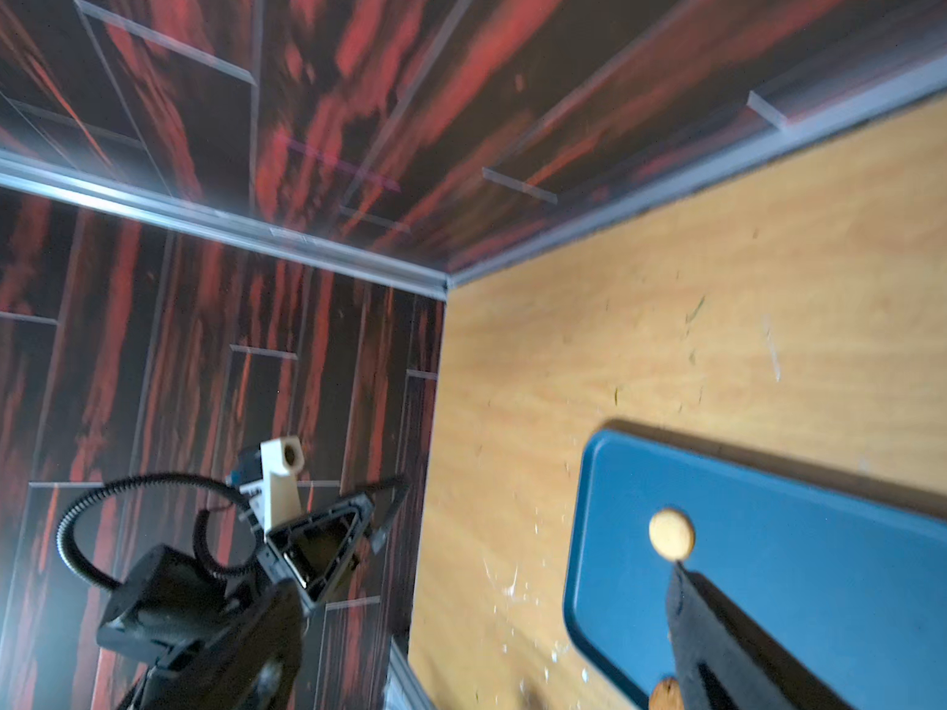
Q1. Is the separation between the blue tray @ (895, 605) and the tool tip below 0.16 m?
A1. No

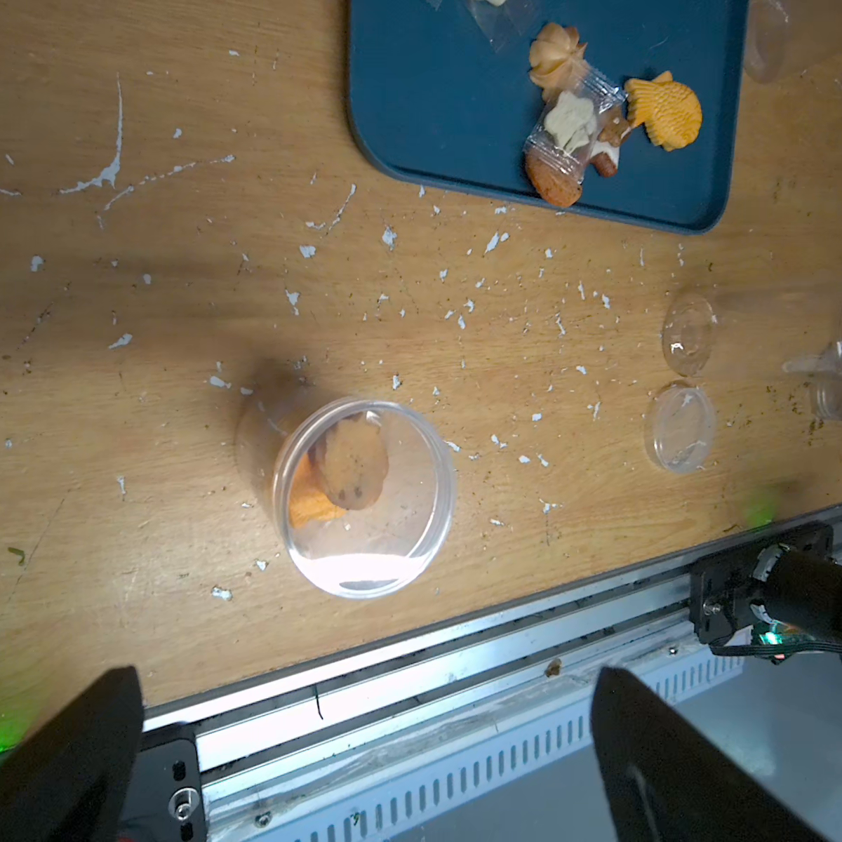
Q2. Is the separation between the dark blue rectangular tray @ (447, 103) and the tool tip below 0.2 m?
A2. No

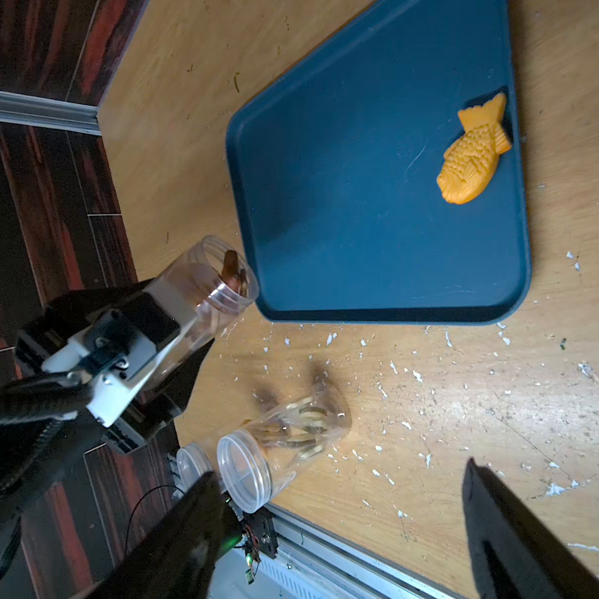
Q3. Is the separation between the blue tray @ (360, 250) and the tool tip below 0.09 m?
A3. No

